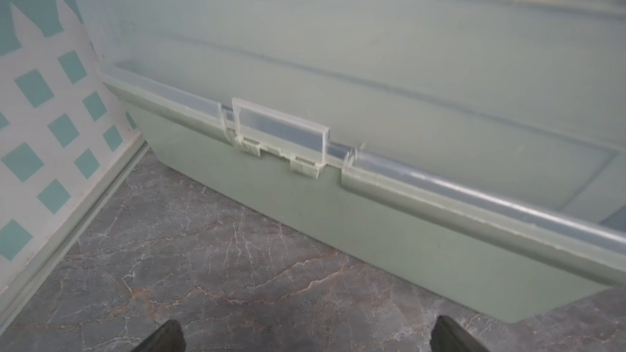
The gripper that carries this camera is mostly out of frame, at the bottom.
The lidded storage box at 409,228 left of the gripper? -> no
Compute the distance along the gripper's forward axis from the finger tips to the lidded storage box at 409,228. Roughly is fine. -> 8cm
